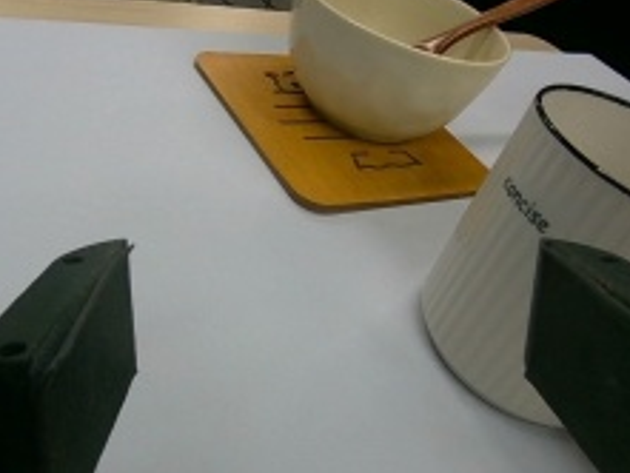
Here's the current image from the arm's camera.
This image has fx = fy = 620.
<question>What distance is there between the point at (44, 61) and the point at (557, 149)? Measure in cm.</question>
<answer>24.4 cm</answer>
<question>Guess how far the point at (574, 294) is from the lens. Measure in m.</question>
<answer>0.091 m</answer>
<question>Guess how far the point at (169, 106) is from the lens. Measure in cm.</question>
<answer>30.6 cm</answer>
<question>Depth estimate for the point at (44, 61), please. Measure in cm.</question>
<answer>29.9 cm</answer>
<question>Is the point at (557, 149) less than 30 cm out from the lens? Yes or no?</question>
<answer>yes</answer>
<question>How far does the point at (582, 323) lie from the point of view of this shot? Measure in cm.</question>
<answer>8.9 cm</answer>
